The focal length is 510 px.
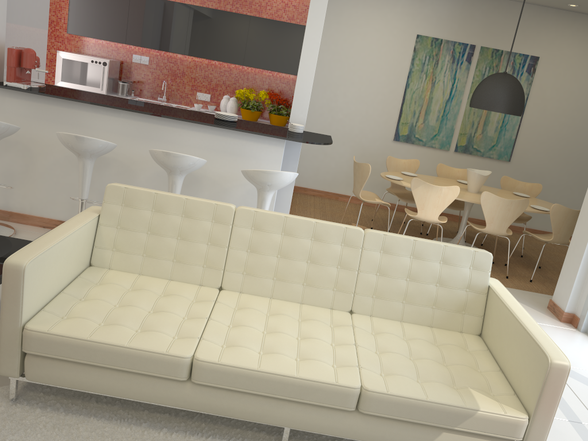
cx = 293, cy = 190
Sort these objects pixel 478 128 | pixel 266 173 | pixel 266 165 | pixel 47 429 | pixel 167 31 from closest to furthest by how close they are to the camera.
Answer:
pixel 47 429 < pixel 266 173 < pixel 266 165 < pixel 167 31 < pixel 478 128

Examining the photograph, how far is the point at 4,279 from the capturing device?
2.26 m

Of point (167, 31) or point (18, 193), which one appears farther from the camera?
point (167, 31)

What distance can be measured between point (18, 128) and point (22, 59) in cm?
62

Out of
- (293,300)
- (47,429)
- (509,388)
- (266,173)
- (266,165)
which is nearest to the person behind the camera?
(47,429)

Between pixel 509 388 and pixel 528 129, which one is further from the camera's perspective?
pixel 528 129

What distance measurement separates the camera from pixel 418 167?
6820 millimetres

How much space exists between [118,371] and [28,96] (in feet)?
9.70

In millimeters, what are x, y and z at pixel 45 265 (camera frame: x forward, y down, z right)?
(2437, 360, -1191)

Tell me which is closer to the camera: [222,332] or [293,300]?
[222,332]

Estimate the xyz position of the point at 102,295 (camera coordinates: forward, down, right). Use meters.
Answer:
(2.70, 0.56, -1.02)

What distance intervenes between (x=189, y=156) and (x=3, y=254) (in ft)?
4.61

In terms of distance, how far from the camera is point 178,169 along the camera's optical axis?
154 inches

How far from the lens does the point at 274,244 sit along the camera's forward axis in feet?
9.90

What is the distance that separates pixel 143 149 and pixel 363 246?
230cm

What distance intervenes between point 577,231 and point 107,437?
4192 millimetres

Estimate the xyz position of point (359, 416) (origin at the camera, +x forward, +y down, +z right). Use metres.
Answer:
(2.35, 1.04, 0.30)

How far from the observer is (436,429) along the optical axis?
235 centimetres

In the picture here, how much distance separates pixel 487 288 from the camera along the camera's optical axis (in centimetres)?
302

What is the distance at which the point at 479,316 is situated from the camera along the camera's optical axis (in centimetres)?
302

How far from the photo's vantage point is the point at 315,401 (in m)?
2.32

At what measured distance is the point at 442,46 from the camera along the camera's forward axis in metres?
7.07

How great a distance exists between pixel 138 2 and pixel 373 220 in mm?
4235
